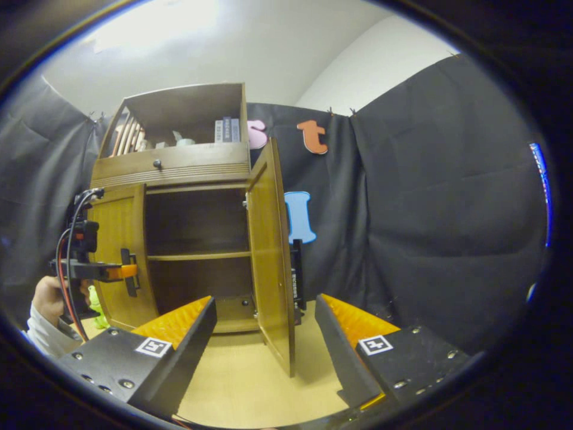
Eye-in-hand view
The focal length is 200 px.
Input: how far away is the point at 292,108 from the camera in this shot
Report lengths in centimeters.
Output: 108.3 centimeters
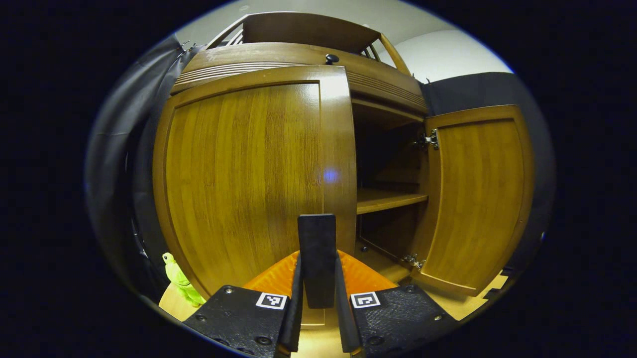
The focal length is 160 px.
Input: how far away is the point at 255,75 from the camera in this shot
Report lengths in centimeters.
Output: 13.2 centimeters
